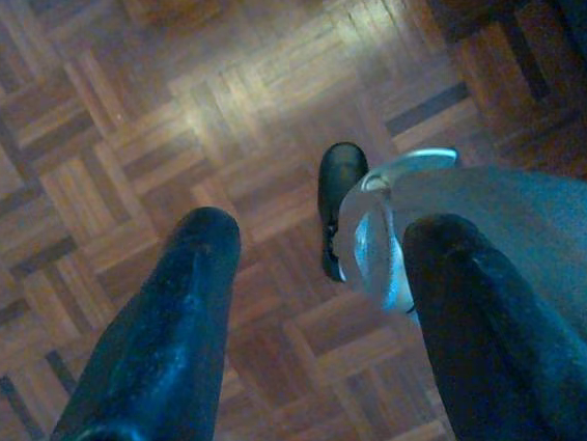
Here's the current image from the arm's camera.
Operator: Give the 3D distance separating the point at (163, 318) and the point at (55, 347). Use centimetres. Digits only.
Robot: 75.5
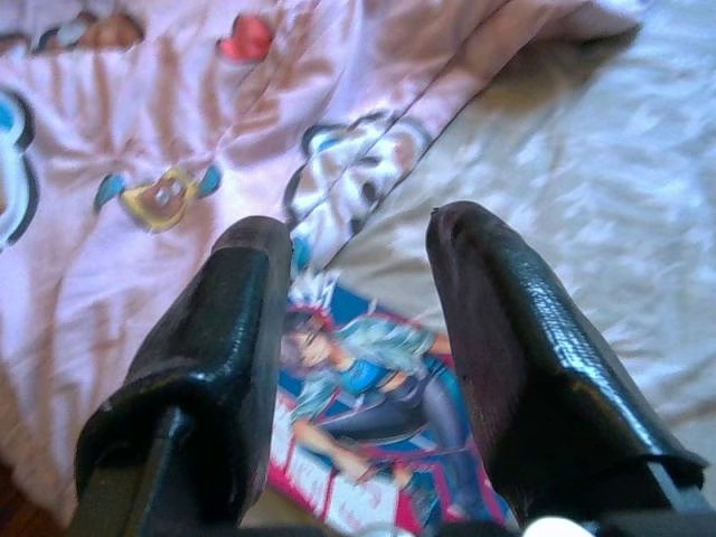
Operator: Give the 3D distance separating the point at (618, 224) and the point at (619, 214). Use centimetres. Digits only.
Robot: 1.2
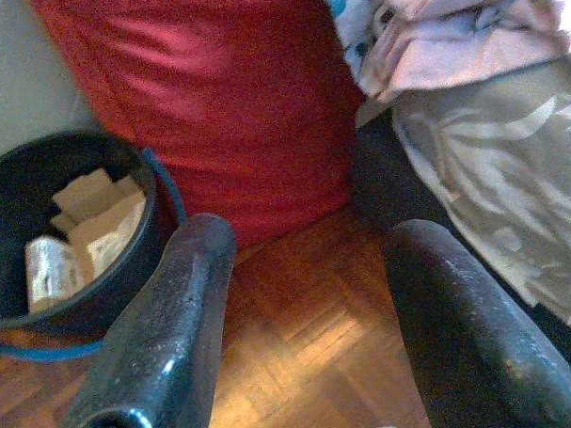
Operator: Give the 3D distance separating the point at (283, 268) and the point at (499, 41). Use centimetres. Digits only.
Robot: 49.4
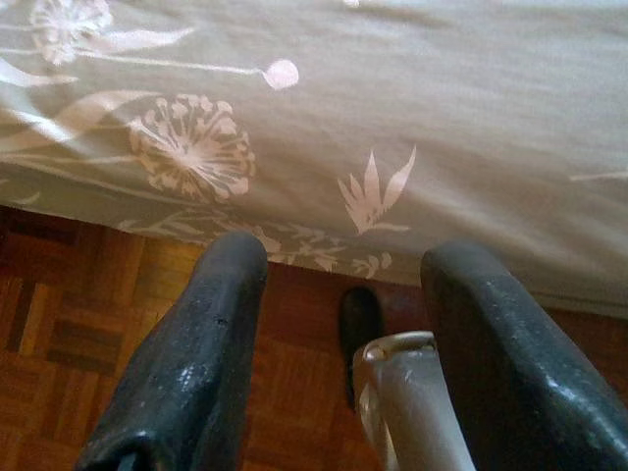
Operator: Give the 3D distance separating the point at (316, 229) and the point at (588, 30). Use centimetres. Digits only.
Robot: 21.5
